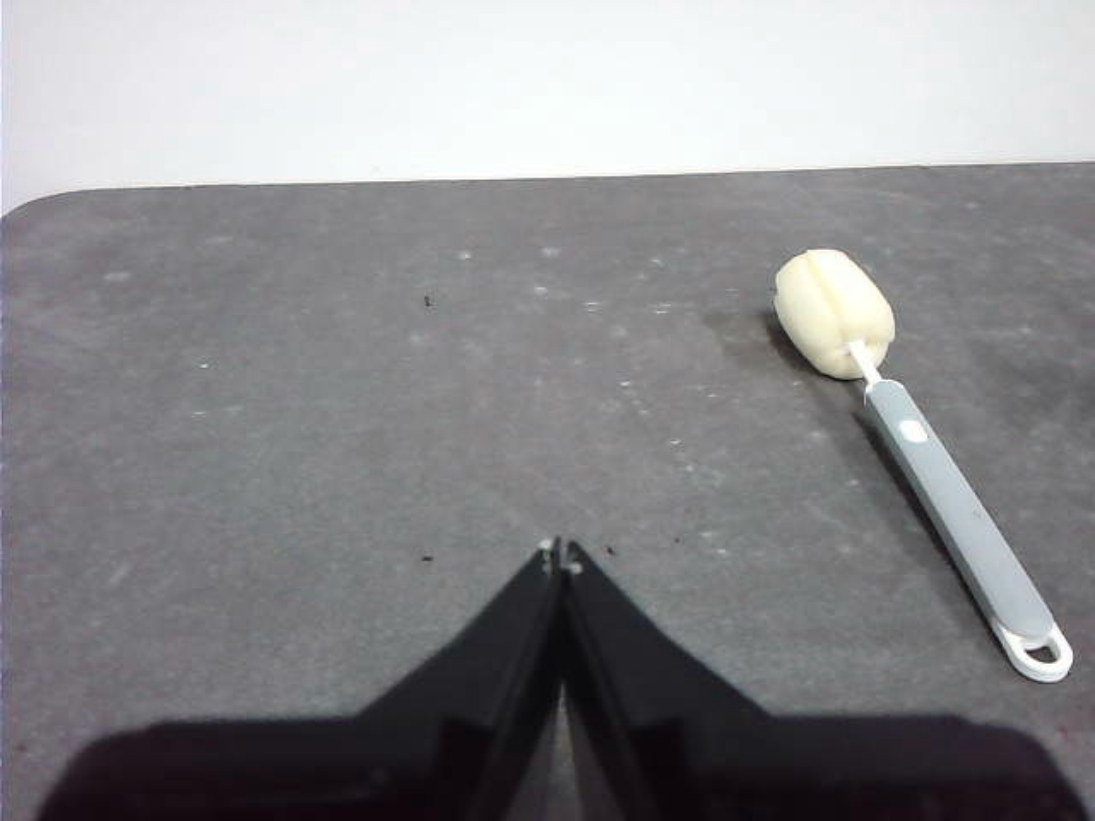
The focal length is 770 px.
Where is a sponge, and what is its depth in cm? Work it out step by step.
Position in the image: (830, 307)
Edges: (796, 343), (872, 282)
Apparent size = √((872 - 796)² + (343 - 282)²) = 97 px
Real size ≈ 5.0 cm
Distance from the camera = focal length · real size / apparent size = 770 · 5.0 / 97 = 39.7 cm
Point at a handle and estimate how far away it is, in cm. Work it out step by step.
Position in the image: (1010, 599)
Edges: (947, 543), (990, 518)
Apparent size = √((990 - 947)² + (543 - 518)²) = 50 px
Real size ≈ 1.9 cm
Distance from the camera = focal length · real size / apparent size = 770 · 1.9 / 50 = 29.3 cm
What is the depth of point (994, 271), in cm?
56.7
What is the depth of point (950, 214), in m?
0.669
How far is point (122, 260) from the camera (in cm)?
55.4
